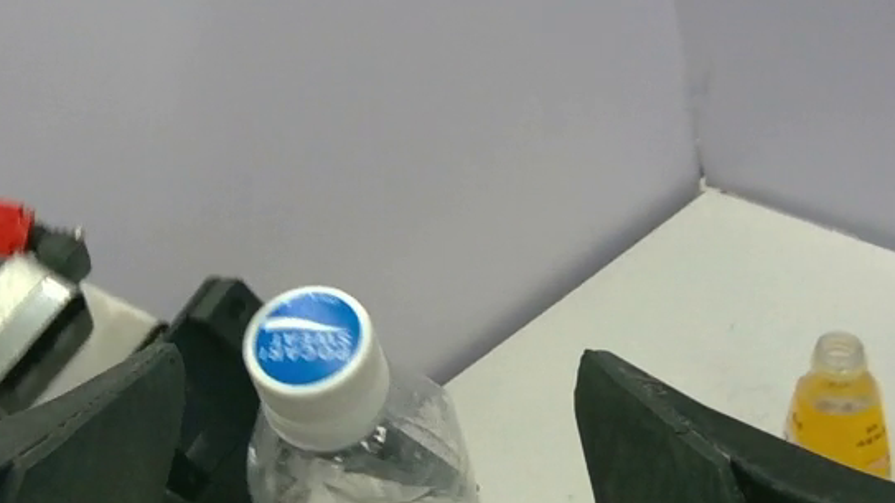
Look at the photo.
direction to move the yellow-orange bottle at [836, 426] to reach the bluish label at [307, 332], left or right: left
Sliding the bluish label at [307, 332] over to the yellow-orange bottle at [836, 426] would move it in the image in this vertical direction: down.
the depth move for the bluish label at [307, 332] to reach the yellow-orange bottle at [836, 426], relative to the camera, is farther
